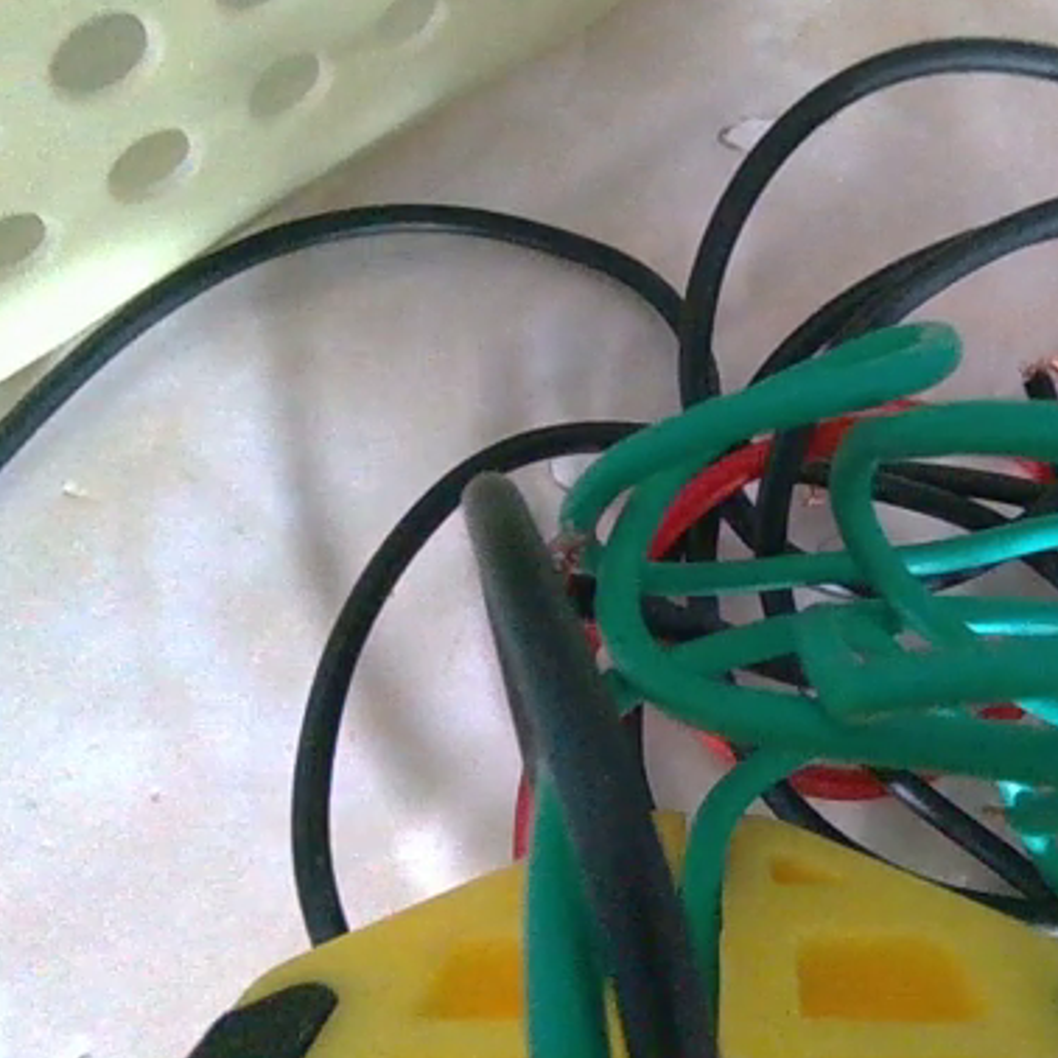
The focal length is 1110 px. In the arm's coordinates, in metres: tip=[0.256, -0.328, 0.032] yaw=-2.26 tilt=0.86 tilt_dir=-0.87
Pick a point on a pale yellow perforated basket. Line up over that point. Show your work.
Pale yellow perforated basket: pixel (113, 15)
Going straight down, the gripper lands at: (660, 878)
Gap right in the image ≈ -0.052 m
Gap up in the image ≈ 0.060 m
Image right, in the arm's axes = (cos(yaw), sin(yaw)) = (cos(-2.26), sin(-2.26)) = (-0.636, -0.772)
Image up, in the arm's axes = (-sin(yaw), cos(yaw)) = (0.772, -0.636)
Move = gap right × image right + gap up × image up = -0.052 × (-0.636, -0.772) + 0.060 × (0.772, -0.636) = (0.079, 0.002) m
New position = tip + move = (0.256, -0.328) + (0.079, 0.002) = (0.335, -0.326) m
Length of the move = √(0.079² + 0.002²) = 0.079 m
Already lined up (within 0.02 m)? 0.079 ≥ 0.02, so no
